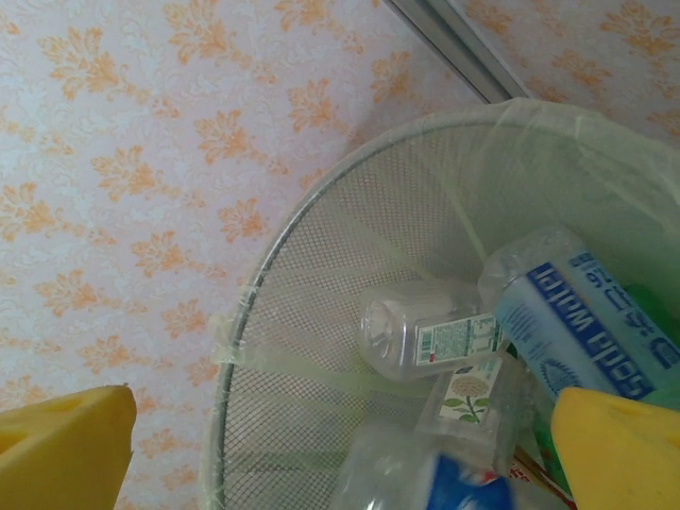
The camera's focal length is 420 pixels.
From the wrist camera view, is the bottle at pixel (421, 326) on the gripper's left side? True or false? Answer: False.
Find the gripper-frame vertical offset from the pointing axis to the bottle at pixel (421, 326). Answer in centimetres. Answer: down: 9.5
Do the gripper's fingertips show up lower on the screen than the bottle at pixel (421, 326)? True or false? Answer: True.
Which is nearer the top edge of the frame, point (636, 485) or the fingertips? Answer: The fingertips.
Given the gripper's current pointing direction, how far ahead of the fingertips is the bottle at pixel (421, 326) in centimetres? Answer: 16.0
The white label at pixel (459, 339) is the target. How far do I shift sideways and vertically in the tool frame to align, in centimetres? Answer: right: 7.7, then down: 10.3
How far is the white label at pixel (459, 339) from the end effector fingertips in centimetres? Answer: 20.2
